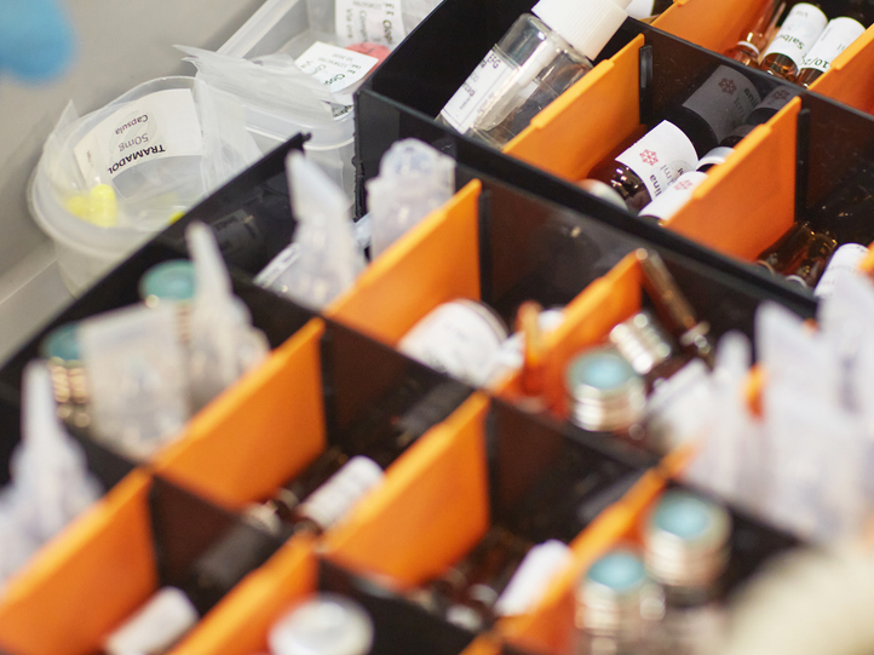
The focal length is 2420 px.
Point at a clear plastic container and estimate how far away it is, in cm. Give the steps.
Location: (132, 176)
Edges: (47, 234), (236, 97)
Size in the image = √((236 - 47)² + (234 - 97)²) = 233 px
Physical size ≈ 6.5 cm
Depth = focal length · physical size / size in the image = 2420 · 6.5 / 233 = 67.5 cm
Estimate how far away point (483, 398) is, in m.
0.57
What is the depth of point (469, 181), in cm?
62.6
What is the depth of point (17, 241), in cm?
69.4
